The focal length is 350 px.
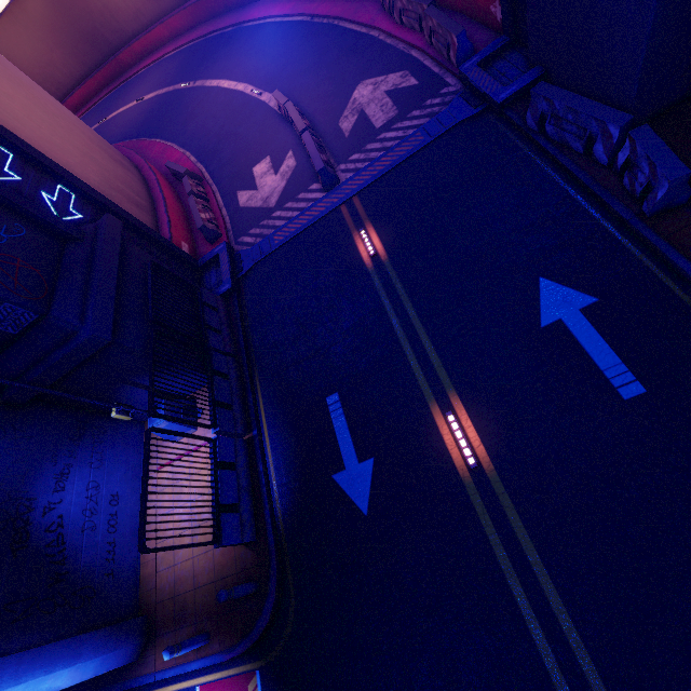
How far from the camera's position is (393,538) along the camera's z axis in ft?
23.1

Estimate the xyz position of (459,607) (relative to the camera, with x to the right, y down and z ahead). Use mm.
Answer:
(2022, 4648, 6133)

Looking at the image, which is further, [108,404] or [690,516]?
[108,404]

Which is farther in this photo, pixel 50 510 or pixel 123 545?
pixel 123 545

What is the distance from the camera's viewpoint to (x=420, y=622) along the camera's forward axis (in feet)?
20.7

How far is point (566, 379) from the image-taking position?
6.64 m

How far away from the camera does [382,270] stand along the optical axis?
9.73 m

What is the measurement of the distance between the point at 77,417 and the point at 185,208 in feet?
35.6

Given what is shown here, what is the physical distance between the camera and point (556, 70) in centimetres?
870

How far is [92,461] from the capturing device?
9.94m

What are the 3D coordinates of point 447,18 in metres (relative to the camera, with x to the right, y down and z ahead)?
(3.22, -10.30, 10.89)

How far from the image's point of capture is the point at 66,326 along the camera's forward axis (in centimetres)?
785

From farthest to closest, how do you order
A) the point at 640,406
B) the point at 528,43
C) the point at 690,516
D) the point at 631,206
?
the point at 528,43 > the point at 631,206 > the point at 640,406 > the point at 690,516

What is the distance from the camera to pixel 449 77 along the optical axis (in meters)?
11.4

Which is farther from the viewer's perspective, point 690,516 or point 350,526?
point 350,526

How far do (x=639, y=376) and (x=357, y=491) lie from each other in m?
5.88

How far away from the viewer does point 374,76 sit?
13.5m

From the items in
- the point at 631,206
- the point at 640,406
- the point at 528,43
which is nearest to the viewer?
the point at 640,406

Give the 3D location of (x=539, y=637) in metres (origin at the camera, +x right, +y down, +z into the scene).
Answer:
(3.09, 4.66, 5.51)

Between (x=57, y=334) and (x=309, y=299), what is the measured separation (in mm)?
6248

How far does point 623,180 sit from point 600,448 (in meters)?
5.54

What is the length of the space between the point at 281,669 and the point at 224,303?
9963 mm

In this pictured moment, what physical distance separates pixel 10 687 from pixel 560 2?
17.7m
